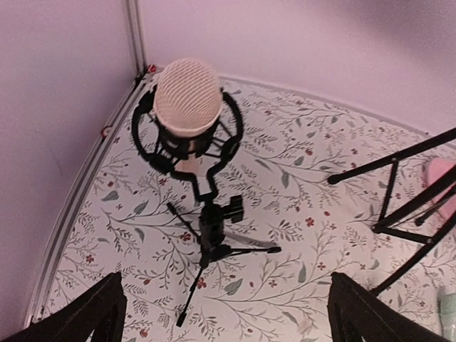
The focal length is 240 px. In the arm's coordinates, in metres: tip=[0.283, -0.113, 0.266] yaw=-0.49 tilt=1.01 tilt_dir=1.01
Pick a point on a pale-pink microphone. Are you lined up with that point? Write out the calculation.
Pale-pink microphone: pixel (187, 96)
Where the gripper would land if lowered vertically: (207, 300)
Offset right in the picture ~ -0.025 m
Offset up in the picture ~ 0.110 m
Picture right, in the arm's axes = (cos(yaw), sin(yaw)) = (cos(-0.49), sin(-0.49)) = (0.882, -0.471)
Picture up, in the arm's axes = (-sin(yaw), cos(yaw)) = (0.471, 0.882)
Move = offset right * picture right + offset up * picture up = -0.025 * (0.882, -0.471) + 0.110 * (0.471, 0.882) = (0.030, 0.109) m
Target = tip + move = (0.283, -0.113) + (0.030, 0.109) = (0.313, -0.004) m
Length of the move = sqrt(0.030**2 + 0.109**2) = 0.113 m
Lined up (within 0.02 m)? 0.113 >= 0.02, so no
